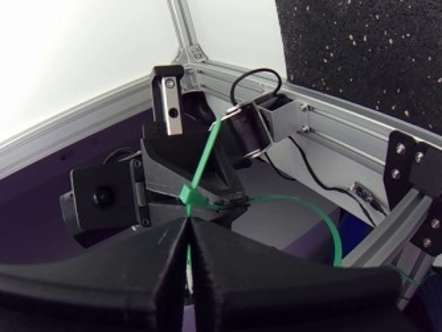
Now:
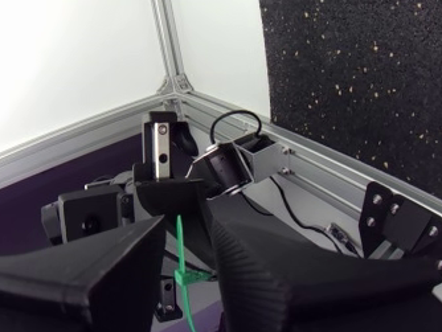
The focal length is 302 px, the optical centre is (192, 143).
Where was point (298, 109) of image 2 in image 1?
[314, 64]
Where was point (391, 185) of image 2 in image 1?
[413, 134]
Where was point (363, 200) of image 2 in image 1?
[386, 152]
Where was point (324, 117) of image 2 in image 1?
[341, 69]
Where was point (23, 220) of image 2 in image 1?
[45, 207]
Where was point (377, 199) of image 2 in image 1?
[401, 148]
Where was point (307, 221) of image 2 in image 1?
[330, 182]
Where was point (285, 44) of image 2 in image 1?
[295, 0]
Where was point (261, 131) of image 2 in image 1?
[279, 90]
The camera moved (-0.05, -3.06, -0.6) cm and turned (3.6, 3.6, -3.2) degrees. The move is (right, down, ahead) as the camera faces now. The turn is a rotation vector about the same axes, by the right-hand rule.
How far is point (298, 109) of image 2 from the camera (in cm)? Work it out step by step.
Match in image 1: (314, 64)
Lens distortion: too large to triangulate
Estimated depth ≈ 44.9 cm
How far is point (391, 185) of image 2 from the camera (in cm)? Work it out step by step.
Match in image 1: (413, 134)
Lens distortion: too large to triangulate
Estimated depth ≈ 31.6 cm
